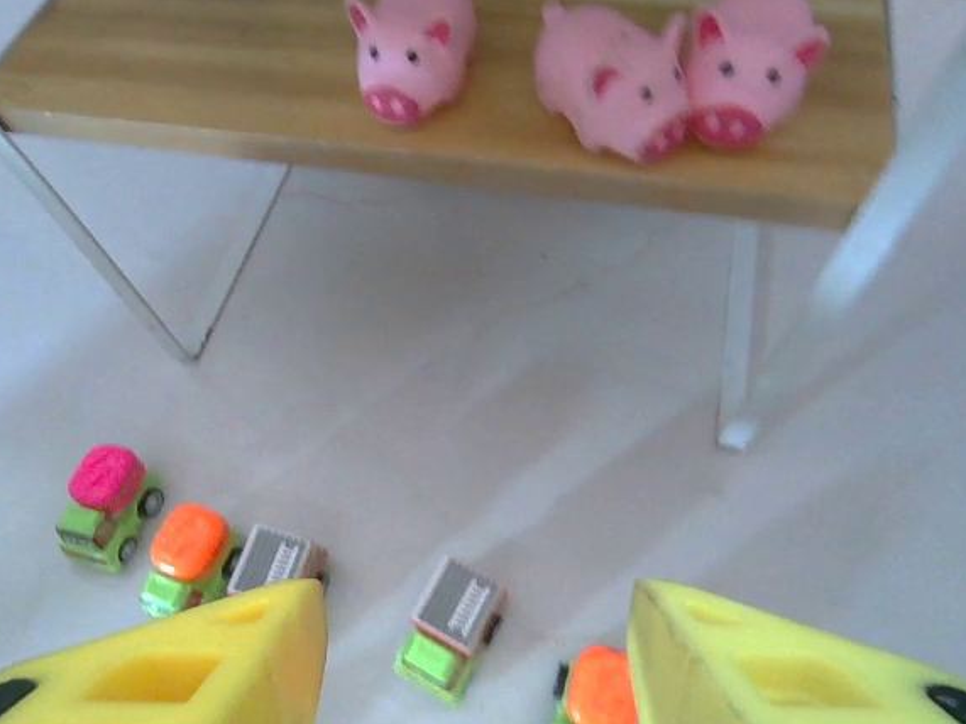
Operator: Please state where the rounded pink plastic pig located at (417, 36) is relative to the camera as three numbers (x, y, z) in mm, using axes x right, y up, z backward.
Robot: (-14, 93, -182)
